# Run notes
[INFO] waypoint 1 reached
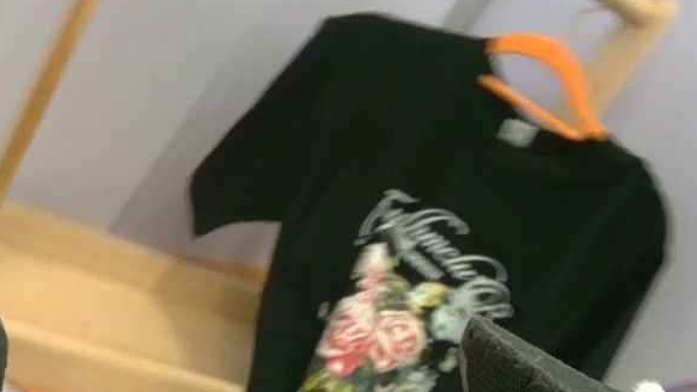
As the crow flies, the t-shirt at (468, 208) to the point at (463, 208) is 0.2 inches.
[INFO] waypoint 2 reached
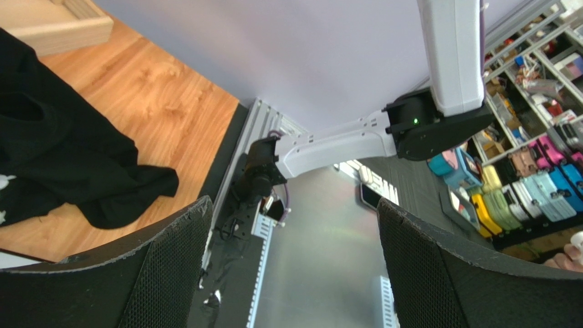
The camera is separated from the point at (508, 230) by 130.4 inches.
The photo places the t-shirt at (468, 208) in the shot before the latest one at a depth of 33.9 inches.
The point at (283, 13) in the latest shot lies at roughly 25.6 inches from the camera.
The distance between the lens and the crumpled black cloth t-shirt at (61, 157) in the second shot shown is 14.9 inches.
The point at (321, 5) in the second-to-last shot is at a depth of 38.8 inches.
